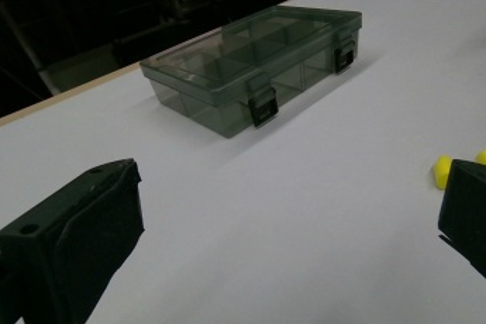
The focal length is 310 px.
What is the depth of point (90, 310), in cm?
6.8
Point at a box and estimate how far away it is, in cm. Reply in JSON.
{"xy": [241, 85], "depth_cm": 24.0}
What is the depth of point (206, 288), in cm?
15.7
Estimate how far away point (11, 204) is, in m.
0.235
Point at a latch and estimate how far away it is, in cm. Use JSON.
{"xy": [264, 109], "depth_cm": 26.2}
